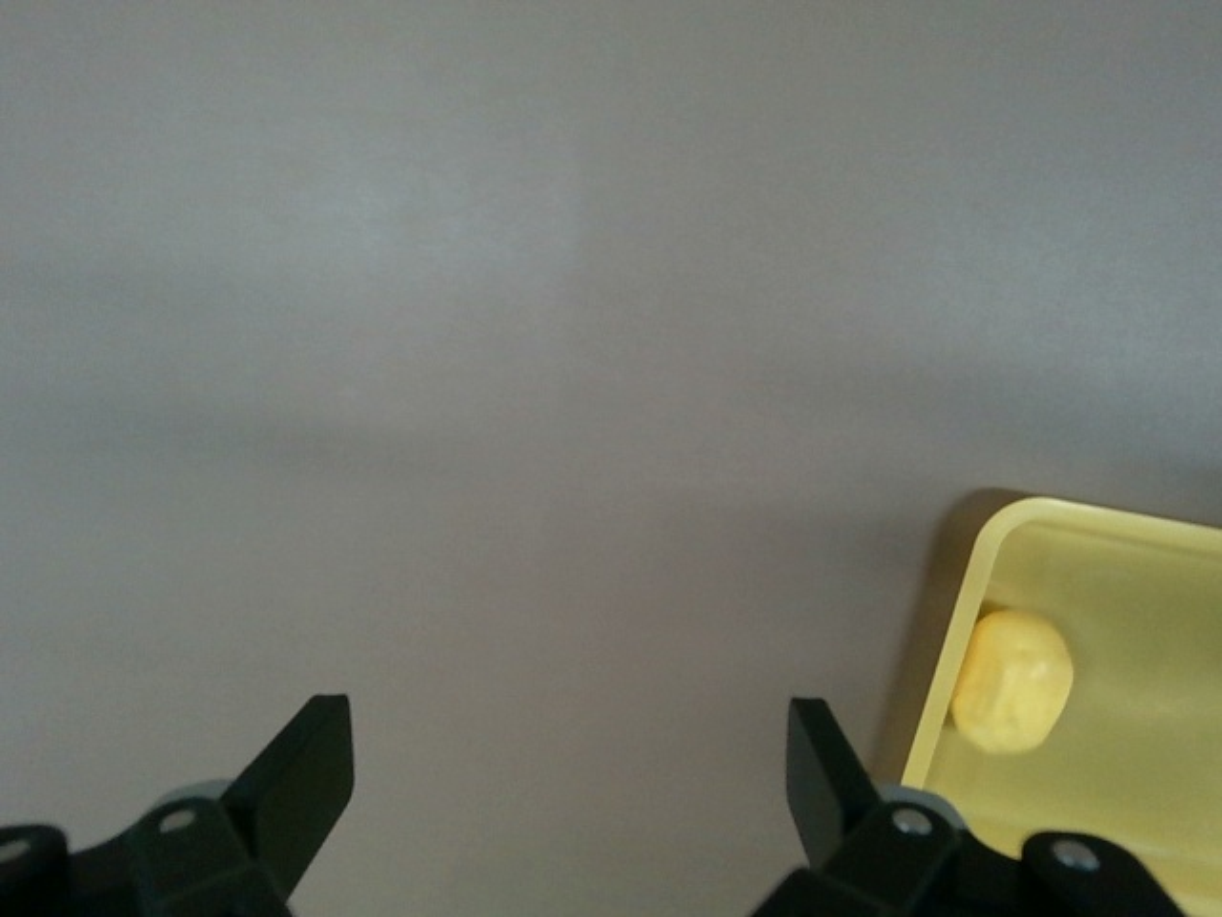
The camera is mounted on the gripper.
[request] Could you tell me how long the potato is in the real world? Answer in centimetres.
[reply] 8.9 cm
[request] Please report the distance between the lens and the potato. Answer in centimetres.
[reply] 43.7 cm
